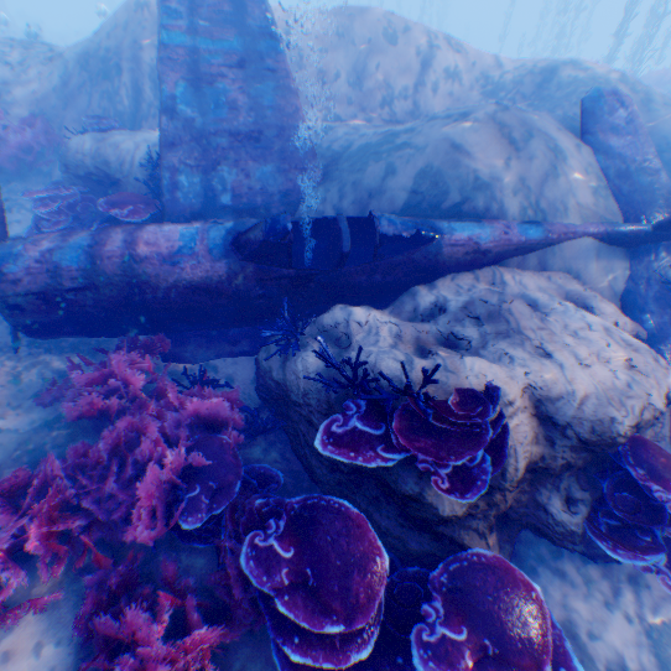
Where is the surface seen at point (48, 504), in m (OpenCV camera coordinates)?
(-2.66, 1.58, 3.67)

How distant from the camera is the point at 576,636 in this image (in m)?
3.78

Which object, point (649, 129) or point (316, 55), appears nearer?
point (649, 129)

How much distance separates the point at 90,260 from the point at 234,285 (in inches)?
67.3

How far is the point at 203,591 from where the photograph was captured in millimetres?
3542

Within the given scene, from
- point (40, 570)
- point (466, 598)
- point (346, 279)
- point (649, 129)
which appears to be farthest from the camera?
point (649, 129)

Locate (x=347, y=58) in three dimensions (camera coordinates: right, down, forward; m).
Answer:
(0.27, -6.22, 9.29)

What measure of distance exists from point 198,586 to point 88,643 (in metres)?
0.86

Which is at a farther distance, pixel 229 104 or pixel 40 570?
pixel 229 104

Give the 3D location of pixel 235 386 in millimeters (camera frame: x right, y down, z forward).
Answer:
(-1251, 660, 4990)

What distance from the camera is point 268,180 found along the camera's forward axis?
6.76 m

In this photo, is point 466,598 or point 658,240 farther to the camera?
point 658,240

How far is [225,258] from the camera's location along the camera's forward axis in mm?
4963

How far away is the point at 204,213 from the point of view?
650cm

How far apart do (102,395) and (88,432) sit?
1.84ft

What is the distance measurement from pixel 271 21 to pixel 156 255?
18.2ft

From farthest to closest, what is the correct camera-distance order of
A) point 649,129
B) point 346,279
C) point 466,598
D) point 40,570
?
point 649,129
point 346,279
point 40,570
point 466,598

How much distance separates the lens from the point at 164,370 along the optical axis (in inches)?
221

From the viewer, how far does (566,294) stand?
198 inches

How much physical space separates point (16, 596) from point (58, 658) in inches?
27.8

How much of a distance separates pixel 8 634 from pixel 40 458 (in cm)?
176

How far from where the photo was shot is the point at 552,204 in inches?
215

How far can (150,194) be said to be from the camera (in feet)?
25.0
